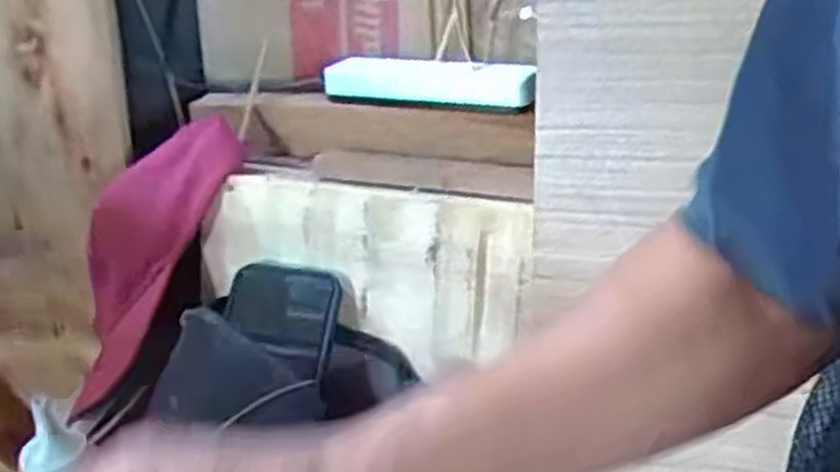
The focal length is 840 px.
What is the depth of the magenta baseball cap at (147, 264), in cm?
63.1
